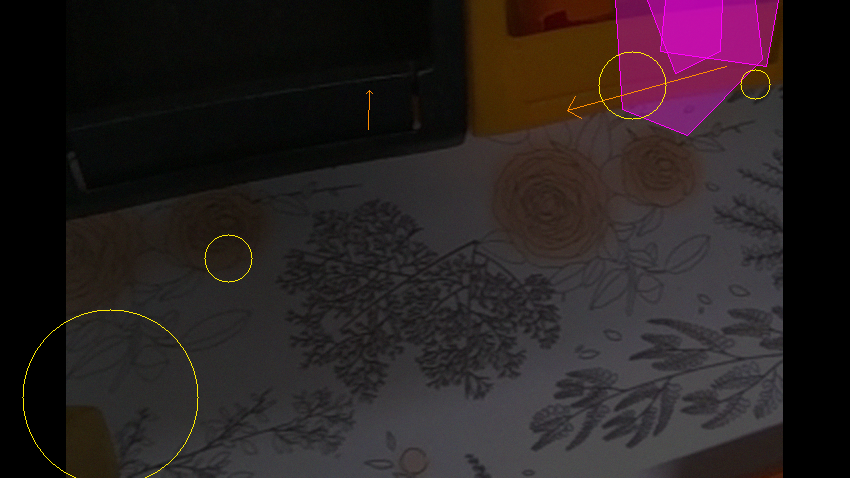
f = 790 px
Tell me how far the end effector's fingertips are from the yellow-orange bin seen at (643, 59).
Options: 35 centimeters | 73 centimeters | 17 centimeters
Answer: 17 centimeters
